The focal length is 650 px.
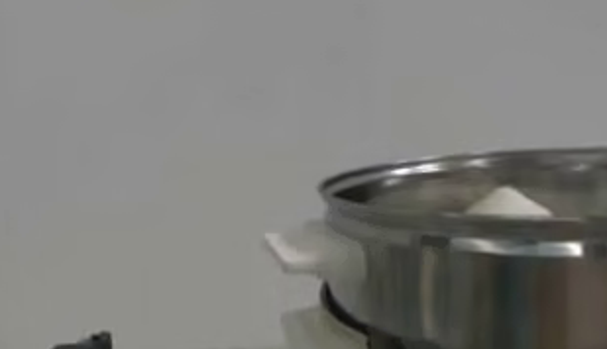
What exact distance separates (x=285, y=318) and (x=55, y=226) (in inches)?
15.17

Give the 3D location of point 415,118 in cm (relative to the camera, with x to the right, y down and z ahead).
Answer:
(11.5, -5.9, 72.1)

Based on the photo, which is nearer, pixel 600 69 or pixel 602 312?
pixel 602 312

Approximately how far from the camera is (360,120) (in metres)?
0.71

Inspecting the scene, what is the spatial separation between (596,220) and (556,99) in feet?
1.59

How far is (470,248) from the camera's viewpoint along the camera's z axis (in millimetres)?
305

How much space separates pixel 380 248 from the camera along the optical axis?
1.099ft

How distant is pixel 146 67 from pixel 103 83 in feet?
0.16

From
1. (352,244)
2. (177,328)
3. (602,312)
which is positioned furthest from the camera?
(177,328)

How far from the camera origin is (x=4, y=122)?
66.1 cm

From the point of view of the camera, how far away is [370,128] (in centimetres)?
71.6

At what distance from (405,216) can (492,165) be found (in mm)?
234

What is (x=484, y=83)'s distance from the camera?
726 millimetres

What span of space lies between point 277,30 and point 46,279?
1.222 feet

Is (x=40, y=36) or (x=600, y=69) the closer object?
(x=40, y=36)

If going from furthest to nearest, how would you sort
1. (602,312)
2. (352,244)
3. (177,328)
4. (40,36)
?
(177,328) > (40,36) > (352,244) > (602,312)

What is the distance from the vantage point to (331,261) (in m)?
0.35

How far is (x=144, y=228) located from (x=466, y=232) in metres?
0.46

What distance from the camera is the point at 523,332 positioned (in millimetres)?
298

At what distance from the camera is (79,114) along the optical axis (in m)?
0.67

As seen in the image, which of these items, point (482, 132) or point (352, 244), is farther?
point (482, 132)

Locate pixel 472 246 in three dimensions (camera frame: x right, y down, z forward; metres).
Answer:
(0.074, 0.032, 0.305)

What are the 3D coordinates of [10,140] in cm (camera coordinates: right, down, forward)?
(-31.6, -3.8, 66.4)
